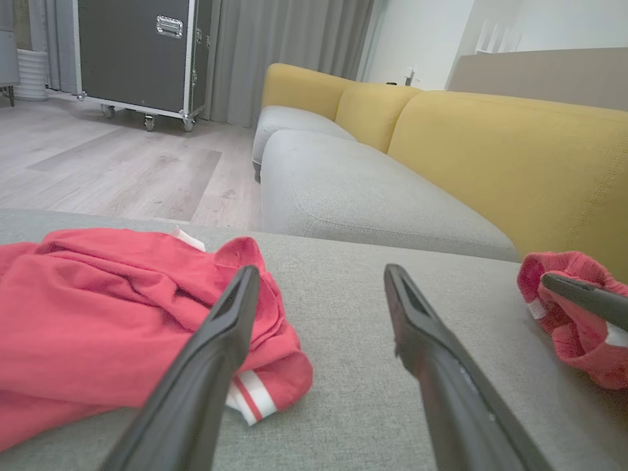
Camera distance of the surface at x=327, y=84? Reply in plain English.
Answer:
2558 millimeters from the camera.
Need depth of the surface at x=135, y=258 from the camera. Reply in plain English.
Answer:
Somewhere near 209 millimeters.
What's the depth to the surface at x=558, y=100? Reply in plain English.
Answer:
It's about 1096 millimeters away.
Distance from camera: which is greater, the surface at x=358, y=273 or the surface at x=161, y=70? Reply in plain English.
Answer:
The surface at x=161, y=70 is deeper.
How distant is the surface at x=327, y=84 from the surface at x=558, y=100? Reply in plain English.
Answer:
I'd say 1792 millimeters.
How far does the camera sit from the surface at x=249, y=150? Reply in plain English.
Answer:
Looks like 2434 millimeters.
